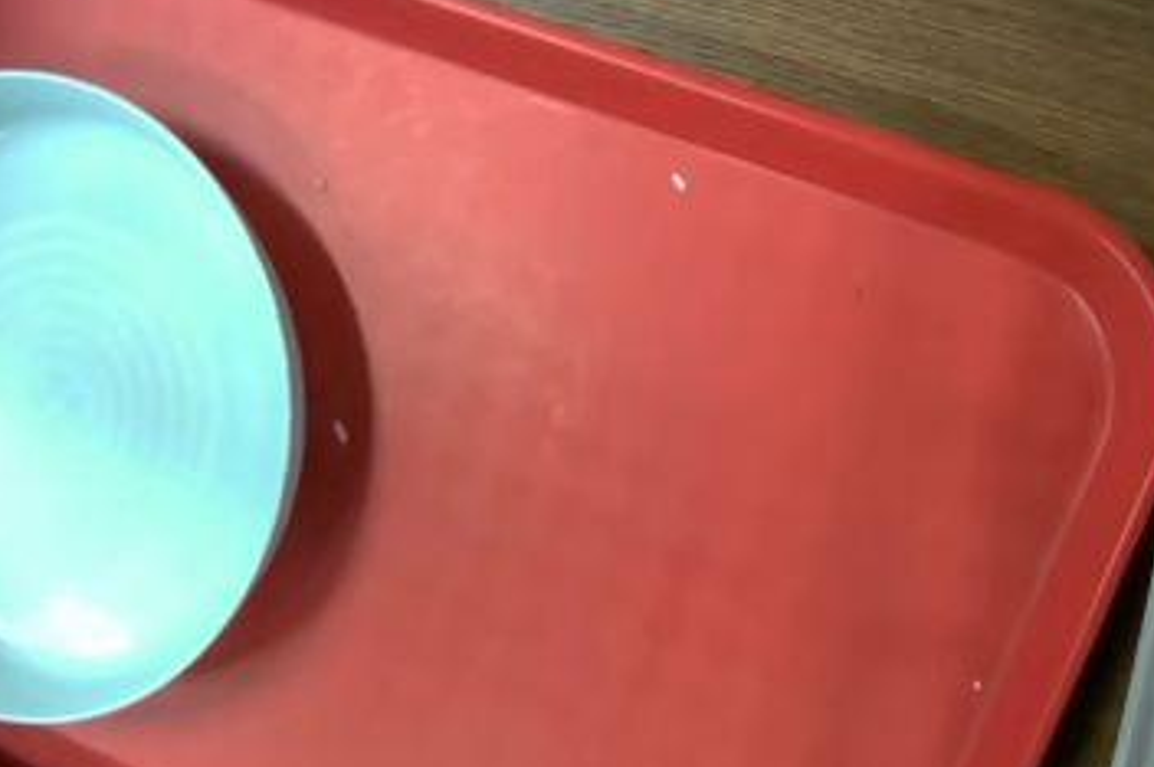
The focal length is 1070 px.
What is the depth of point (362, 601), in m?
0.304
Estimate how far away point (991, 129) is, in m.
0.261
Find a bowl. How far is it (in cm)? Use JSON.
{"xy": [34, 358], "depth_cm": 31.8}
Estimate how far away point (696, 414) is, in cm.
27.9
